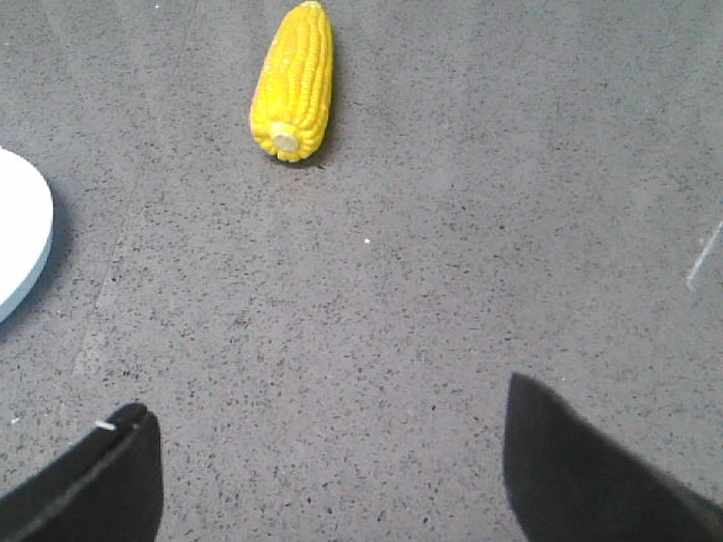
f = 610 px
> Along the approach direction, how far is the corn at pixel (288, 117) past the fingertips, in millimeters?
Approximately 303 mm.
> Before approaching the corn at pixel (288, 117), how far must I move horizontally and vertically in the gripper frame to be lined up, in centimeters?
Shift 2.8 cm to the left and 3.0 cm up.
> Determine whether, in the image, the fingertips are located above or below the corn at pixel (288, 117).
The fingertips appear below the corn at pixel (288, 117) in the image.
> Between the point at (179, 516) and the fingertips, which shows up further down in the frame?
In the frame, the point at (179, 516) appears further down.
